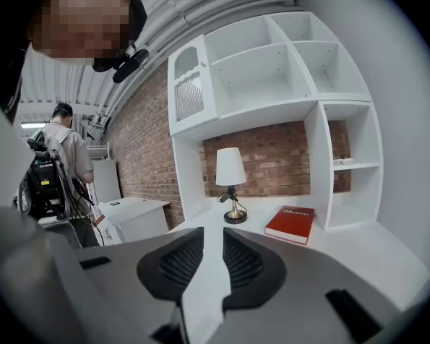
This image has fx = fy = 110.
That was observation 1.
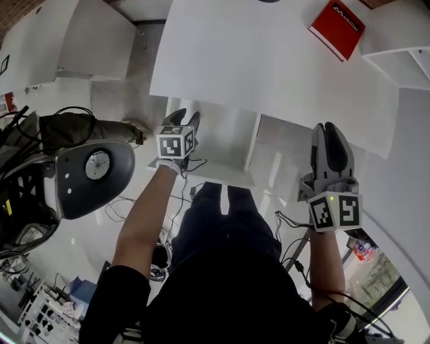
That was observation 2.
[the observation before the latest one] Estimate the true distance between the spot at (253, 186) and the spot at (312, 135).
46.9 centimeters
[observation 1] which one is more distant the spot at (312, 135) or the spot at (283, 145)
the spot at (283, 145)
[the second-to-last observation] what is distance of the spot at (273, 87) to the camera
53.1 centimeters
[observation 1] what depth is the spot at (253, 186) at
72.9 centimeters
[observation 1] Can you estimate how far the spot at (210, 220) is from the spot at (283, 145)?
64.0 centimeters
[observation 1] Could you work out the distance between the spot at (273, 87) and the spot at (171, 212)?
145.8 centimeters
